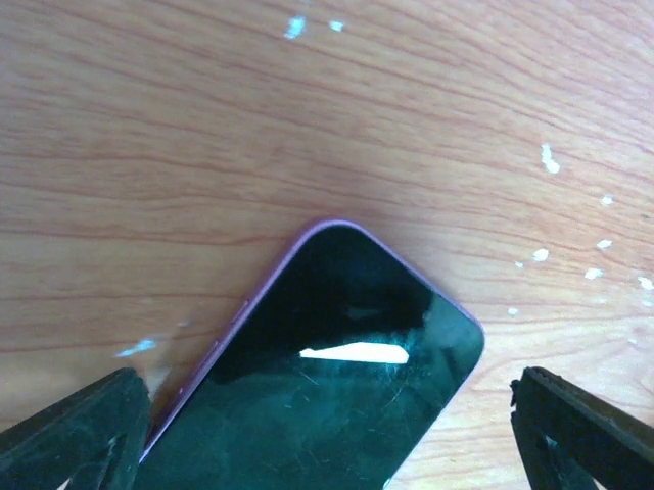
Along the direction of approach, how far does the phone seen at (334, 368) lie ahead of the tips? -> 0.5 in.
